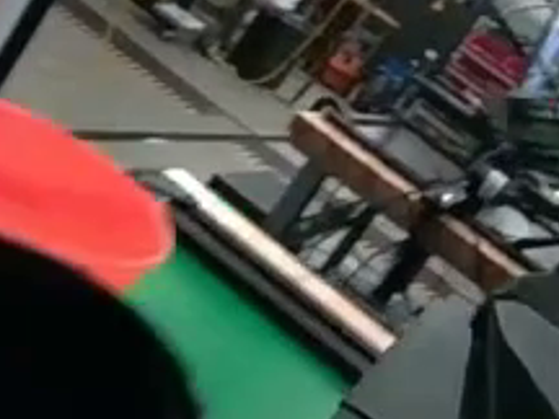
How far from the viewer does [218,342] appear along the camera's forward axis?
66.1cm

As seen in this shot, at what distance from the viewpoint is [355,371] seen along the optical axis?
723mm

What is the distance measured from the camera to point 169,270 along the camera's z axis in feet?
2.382

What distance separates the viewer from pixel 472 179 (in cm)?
189.3

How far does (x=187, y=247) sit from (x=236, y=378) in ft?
0.601

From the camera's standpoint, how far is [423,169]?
6.437ft

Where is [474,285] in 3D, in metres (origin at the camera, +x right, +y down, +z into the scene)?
(0.408, 0.159, 1.708)

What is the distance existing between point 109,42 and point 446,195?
3528mm

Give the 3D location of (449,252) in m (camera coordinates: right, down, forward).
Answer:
(0.354, 0.089, 1.714)

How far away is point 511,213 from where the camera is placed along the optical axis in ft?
6.152

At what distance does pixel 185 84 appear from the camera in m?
5.071

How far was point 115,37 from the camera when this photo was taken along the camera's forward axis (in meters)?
5.107

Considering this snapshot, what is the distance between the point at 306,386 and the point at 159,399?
34.3 centimetres

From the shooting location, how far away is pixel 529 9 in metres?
5.019

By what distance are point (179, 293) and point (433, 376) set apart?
625 millimetres

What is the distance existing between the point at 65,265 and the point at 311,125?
57.65 inches

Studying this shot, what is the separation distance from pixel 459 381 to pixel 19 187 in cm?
45.7

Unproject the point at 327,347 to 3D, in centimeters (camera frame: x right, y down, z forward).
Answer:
(4.4, 12.0, 73.5)
